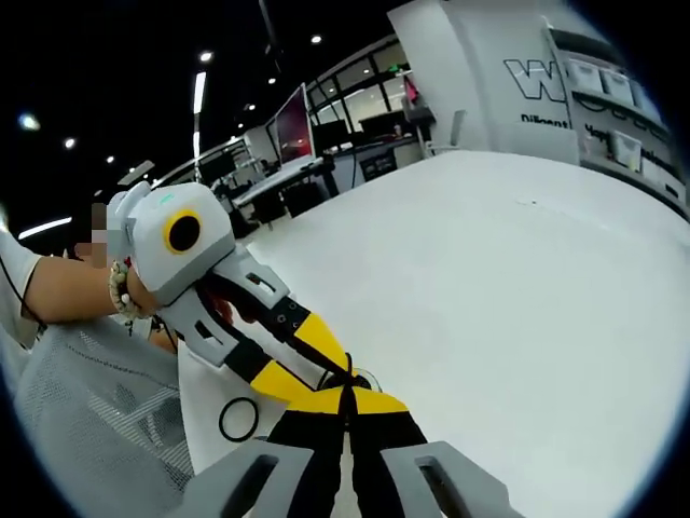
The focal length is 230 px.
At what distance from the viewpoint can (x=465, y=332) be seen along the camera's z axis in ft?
0.528

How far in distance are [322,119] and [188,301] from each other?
3.971 m

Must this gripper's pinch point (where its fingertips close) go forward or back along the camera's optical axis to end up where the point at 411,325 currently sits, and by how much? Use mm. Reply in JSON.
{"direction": "forward", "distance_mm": 60}

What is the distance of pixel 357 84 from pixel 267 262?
3484 mm

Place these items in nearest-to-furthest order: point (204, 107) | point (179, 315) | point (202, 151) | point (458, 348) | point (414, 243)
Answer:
point (179, 315) < point (458, 348) < point (414, 243) < point (204, 107) < point (202, 151)

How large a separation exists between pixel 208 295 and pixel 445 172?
0.616 metres

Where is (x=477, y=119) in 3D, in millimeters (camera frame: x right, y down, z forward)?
(1040, -1259, 1298)

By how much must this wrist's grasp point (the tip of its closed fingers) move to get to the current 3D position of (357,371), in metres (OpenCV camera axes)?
(0.003, 0.011, 0.037)

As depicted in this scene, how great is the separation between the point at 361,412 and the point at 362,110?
368.6 centimetres

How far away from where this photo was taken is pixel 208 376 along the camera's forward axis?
198mm

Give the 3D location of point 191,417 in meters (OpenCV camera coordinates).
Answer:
(-0.157, 0.142, 0.155)

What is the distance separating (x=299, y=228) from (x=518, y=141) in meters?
1.746

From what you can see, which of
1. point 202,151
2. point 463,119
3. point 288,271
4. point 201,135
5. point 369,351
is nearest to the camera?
point 369,351

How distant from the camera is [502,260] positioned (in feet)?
0.685

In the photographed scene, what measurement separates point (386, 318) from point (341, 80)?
3882mm

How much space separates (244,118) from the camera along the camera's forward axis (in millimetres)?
3330

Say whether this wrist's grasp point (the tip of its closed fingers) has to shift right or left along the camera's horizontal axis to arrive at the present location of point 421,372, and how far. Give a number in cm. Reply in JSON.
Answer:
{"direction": "right", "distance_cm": 4.8}

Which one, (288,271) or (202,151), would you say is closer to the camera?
(288,271)

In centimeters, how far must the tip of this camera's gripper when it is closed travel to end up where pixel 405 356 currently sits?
5.5

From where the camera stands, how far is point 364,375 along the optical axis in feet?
0.522

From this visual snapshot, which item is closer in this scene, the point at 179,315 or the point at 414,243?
the point at 179,315

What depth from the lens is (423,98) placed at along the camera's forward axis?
1620 millimetres

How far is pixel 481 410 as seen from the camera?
0.108 m

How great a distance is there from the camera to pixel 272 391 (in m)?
0.108

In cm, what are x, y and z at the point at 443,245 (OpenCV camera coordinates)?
(11.9, -3.7, 26.4)

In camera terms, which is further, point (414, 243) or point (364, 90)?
point (364, 90)

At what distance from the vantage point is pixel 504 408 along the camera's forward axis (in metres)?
0.102
